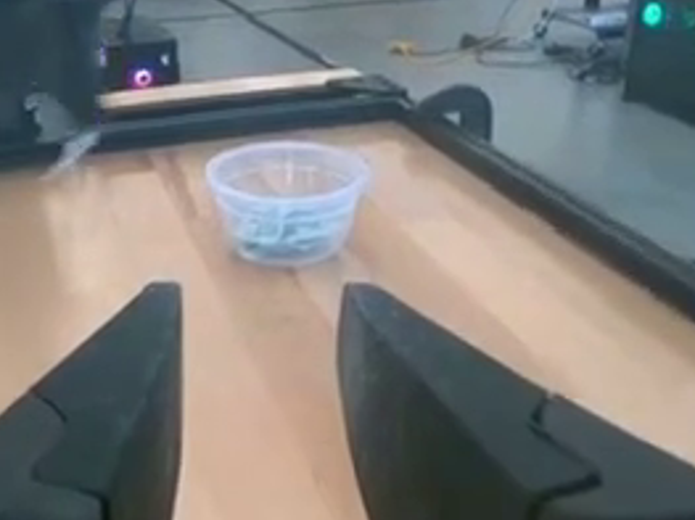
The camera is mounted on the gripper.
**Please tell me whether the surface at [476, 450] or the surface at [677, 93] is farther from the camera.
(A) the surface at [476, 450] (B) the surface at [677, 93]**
B

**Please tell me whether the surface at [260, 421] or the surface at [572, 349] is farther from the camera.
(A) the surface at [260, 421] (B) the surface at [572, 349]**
B

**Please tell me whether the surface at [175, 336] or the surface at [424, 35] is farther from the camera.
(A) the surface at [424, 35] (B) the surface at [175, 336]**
A

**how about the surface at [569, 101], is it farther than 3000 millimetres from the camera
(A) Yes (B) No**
A

